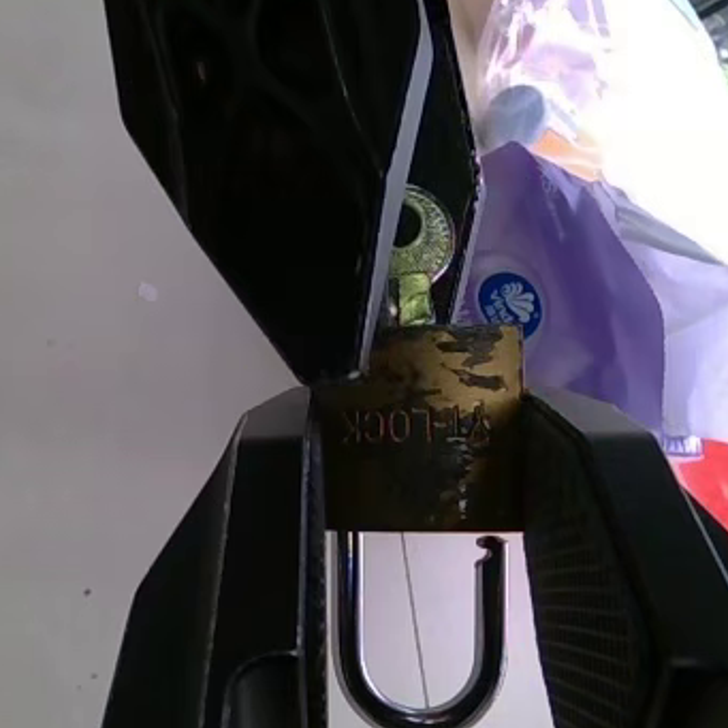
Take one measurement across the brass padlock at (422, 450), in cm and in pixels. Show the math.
Real span: about 2.3 cm
Edges: (422, 325), (422, 530)
Span in the image = 530 - 325 = 205 px
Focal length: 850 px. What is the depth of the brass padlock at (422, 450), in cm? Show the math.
Depth = focal length * real span / span in the image = 850 * 2.3 / 205 = 9.5 cm
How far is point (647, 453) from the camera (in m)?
0.075
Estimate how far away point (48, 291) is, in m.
0.220
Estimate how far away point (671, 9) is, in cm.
40.1
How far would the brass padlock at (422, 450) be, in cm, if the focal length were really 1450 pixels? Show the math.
Depth = focal length * real span / span in the image = 1450 * 2.3 / 205 = 16.3 cm
